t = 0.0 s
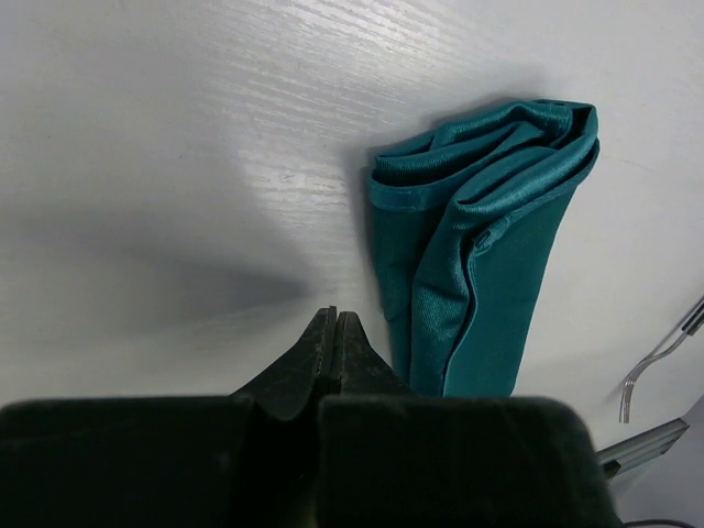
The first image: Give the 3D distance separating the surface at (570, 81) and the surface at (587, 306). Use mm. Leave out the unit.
164

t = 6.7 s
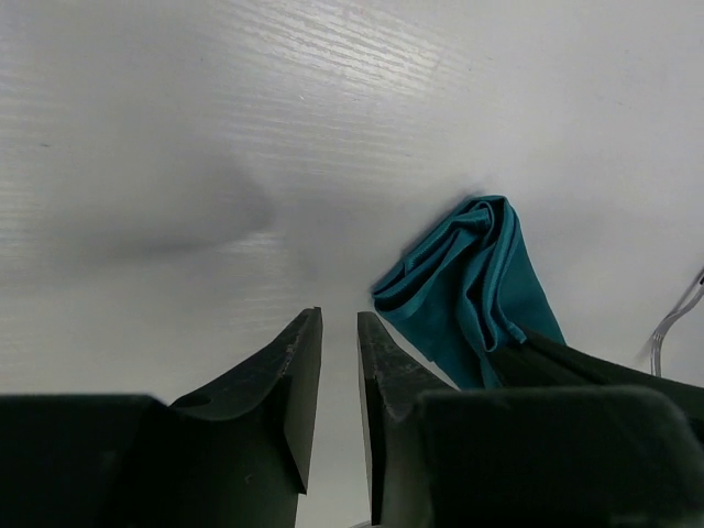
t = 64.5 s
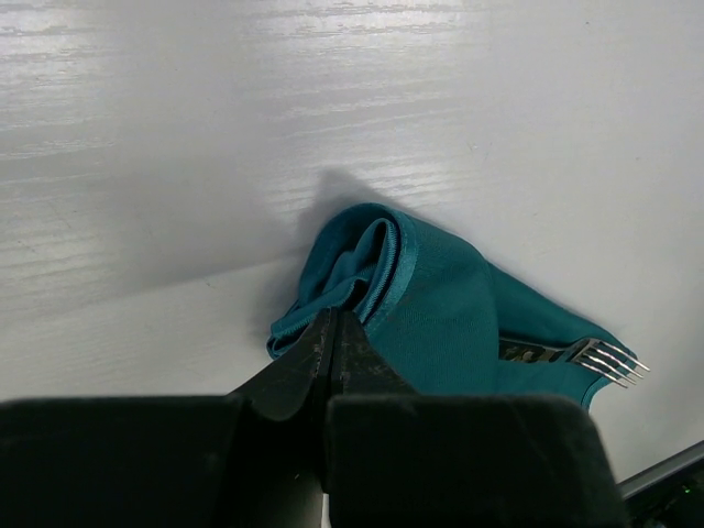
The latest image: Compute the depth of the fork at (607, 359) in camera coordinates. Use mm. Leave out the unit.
294

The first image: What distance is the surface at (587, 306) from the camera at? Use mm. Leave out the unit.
276

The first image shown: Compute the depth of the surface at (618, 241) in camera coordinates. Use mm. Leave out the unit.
248

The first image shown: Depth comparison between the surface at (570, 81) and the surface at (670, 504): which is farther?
surface at (670, 504)

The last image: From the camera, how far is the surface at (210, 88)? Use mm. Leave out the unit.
135

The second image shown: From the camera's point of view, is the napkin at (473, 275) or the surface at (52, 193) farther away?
napkin at (473, 275)

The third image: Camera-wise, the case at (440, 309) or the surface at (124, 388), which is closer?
surface at (124, 388)

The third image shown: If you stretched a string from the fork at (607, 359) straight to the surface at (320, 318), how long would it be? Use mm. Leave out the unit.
251

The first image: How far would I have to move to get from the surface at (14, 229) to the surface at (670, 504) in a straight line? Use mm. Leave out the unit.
935

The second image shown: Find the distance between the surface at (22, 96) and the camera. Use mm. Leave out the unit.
124

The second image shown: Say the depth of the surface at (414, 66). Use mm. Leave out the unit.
177

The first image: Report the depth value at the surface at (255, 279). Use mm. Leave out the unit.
144

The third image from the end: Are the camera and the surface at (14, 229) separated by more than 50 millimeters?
yes

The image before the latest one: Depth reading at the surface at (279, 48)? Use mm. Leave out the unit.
150

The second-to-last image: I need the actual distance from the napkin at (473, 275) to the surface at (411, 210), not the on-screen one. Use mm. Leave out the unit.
43

